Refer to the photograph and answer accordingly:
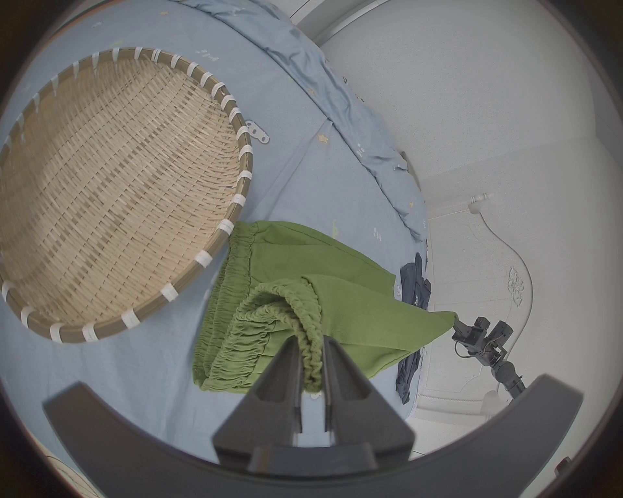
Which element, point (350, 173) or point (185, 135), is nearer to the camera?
point (185, 135)

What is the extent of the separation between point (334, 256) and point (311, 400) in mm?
254

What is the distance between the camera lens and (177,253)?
4.88 inches

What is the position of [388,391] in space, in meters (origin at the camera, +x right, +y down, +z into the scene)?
(0.250, 0.461, 0.415)

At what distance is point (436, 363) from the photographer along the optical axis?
68.1cm

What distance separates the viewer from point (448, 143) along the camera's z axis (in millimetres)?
1072

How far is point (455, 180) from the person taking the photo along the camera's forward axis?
3.843ft

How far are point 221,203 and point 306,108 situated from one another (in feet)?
1.24

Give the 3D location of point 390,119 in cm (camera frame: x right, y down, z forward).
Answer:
(66.1, -108.6, 110.3)

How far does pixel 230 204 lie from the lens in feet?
0.40

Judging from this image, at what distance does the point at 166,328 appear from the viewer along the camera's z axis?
12.3cm

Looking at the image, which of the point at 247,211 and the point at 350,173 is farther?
the point at 350,173

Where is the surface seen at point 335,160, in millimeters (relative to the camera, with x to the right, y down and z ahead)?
(62, -223, 393)

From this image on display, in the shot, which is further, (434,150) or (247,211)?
(434,150)

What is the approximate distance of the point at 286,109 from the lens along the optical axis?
29.6cm

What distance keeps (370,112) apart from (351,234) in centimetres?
57.1

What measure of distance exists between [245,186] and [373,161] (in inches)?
20.91

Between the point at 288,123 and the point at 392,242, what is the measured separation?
48.8cm

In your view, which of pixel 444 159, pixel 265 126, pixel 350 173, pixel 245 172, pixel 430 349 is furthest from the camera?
pixel 444 159

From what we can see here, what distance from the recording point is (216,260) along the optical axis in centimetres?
16.9

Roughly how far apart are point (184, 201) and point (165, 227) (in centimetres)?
3.4

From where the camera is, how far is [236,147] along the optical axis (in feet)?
0.50

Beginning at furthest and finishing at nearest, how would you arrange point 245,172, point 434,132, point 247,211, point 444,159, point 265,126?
1. point 444,159
2. point 434,132
3. point 265,126
4. point 247,211
5. point 245,172
